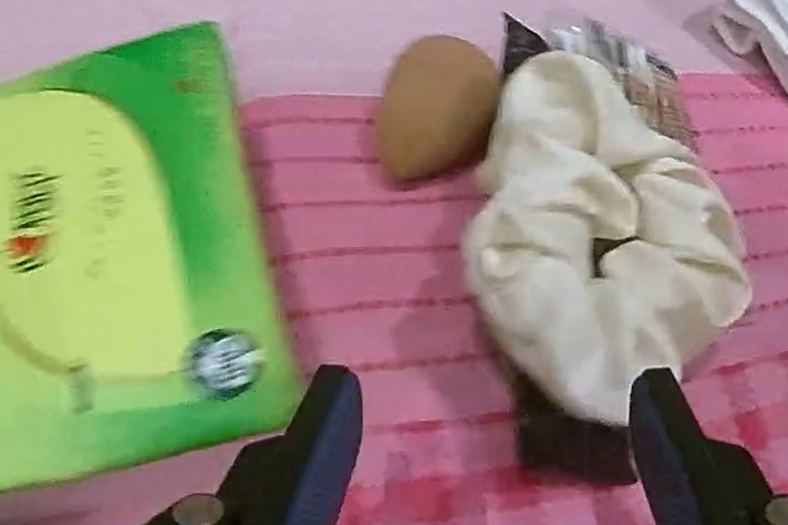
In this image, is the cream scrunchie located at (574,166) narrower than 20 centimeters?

yes

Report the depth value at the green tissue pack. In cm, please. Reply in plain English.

In camera coordinates, the green tissue pack has a depth of 13 centimeters.

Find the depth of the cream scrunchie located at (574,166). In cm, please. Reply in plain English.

The camera sees the cream scrunchie located at (574,166) at a depth of 18 centimeters.

